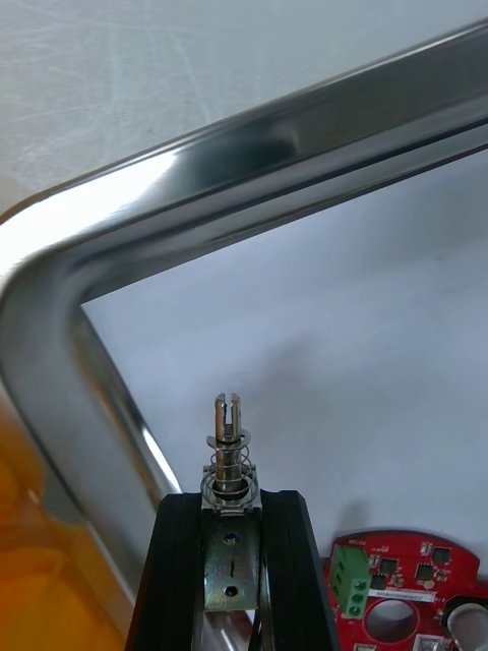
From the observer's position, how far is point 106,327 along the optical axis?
12.0 centimetres

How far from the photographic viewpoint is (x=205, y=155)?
0.255 feet

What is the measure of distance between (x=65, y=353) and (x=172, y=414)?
3.8 centimetres

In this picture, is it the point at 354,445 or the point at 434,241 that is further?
the point at 354,445

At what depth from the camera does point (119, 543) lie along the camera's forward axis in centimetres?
11.9

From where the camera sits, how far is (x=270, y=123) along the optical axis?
76 mm

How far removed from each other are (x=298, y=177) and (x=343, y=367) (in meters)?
0.062

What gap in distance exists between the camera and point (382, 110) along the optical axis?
0.075 meters

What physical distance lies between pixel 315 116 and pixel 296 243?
0.040 m

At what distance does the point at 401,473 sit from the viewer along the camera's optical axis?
0.135 m

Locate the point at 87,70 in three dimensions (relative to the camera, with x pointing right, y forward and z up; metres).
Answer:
(-0.037, 0.101, 0.063)

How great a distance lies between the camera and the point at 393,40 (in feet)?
0.319

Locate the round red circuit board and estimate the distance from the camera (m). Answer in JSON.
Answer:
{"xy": [406, 595], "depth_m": 0.146}

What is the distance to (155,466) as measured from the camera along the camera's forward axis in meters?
0.133

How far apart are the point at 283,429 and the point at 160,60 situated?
11.2 centimetres

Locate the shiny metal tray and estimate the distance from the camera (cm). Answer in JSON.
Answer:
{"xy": [254, 194], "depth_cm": 9.0}

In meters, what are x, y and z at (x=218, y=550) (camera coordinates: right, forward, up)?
(-0.004, 0.092, -0.054)

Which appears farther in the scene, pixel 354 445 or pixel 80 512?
pixel 354 445
